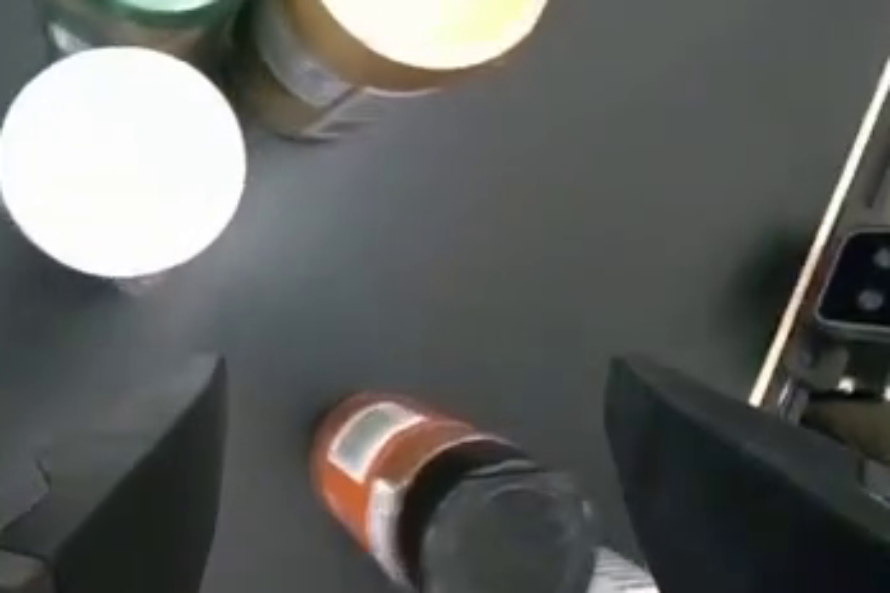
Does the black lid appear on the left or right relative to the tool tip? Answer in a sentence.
To grasp the black lid, the jaws have to slide right.

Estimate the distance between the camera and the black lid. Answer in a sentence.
The camera is separated from the black lid by 184 mm.

